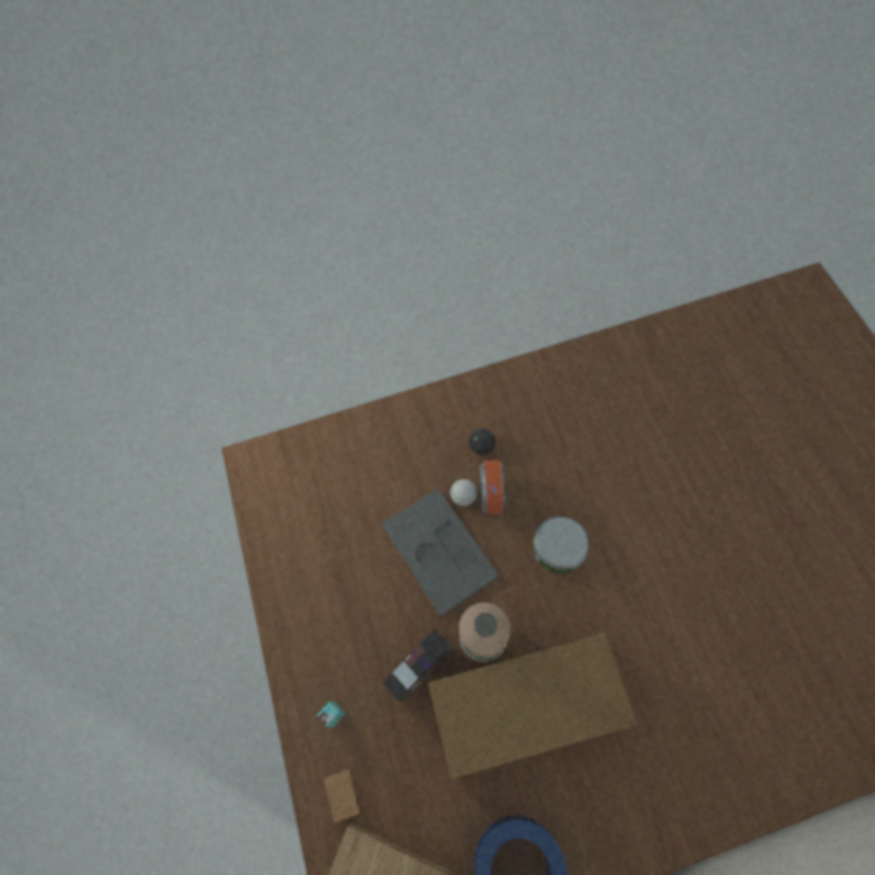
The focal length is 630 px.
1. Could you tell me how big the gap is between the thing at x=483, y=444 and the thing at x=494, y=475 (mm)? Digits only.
26
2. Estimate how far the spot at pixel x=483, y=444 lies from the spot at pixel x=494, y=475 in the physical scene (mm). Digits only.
85
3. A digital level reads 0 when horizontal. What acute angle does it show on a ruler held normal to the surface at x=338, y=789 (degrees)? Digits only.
90
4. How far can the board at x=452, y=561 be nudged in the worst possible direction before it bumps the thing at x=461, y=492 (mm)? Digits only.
10
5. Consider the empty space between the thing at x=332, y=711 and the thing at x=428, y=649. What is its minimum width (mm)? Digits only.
70
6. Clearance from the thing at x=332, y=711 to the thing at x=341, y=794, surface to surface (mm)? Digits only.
60
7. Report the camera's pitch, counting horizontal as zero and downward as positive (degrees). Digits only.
65
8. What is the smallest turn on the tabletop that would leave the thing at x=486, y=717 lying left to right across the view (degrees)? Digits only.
15
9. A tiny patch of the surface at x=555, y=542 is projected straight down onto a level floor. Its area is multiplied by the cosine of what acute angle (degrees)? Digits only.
0
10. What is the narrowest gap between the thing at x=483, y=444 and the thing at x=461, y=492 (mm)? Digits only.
51
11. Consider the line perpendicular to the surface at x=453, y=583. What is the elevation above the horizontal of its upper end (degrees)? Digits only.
90
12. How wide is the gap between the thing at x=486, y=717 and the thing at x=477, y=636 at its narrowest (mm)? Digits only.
10
